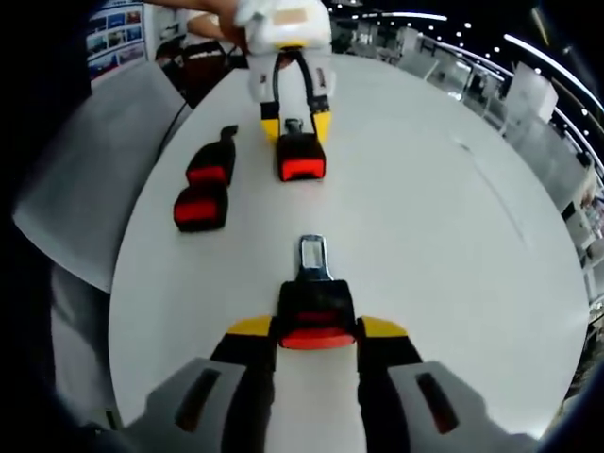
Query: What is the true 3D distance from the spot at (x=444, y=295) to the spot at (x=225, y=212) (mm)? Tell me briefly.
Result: About 220mm apart.
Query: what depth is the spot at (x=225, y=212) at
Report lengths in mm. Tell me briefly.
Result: About 173mm.
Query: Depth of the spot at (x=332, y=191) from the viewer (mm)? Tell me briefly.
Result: Roughly 210mm.
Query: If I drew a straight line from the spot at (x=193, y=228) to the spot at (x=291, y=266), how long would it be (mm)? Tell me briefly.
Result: About 97mm apart.
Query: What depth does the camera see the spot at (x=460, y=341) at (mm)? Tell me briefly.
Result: Depth: 123mm.
